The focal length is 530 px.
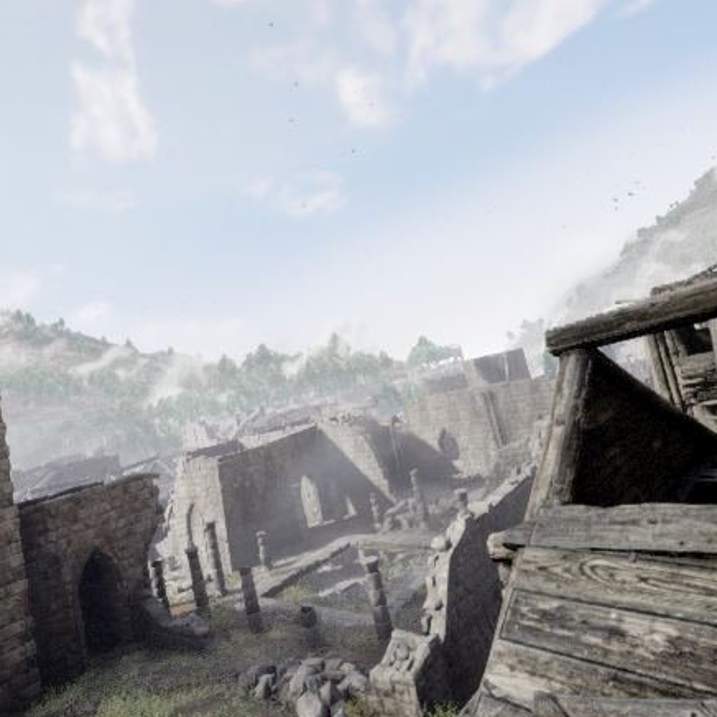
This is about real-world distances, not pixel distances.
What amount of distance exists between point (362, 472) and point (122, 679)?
2339 cm

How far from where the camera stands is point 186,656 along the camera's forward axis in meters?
19.0

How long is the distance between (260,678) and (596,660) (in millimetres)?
14718

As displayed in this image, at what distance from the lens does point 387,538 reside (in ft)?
106

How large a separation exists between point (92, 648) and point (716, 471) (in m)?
25.2

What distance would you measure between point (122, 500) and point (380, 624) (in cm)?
1180

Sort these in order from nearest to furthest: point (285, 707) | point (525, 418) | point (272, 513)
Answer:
point (285, 707)
point (272, 513)
point (525, 418)

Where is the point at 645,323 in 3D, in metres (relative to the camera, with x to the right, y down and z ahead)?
(3.61, -0.48, 6.91)

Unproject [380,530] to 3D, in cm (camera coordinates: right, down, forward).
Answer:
(126, 1083, 3518)

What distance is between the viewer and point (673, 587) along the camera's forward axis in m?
4.46

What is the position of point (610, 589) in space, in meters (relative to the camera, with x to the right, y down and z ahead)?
(2.06, 1.88, 4.72)

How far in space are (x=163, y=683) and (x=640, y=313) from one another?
702 inches

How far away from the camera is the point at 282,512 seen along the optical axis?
37703 millimetres

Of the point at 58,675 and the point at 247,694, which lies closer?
the point at 247,694

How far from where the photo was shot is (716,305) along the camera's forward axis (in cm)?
633

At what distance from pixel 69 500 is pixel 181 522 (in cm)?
1699

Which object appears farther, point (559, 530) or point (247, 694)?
point (247, 694)

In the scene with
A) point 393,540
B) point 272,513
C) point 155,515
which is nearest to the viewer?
point 155,515

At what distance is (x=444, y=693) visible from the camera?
1470 centimetres

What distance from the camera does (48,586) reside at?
65.4 feet

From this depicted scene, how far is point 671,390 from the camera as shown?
817 inches

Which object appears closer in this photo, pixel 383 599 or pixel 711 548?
pixel 711 548

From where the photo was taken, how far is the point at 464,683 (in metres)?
15.9
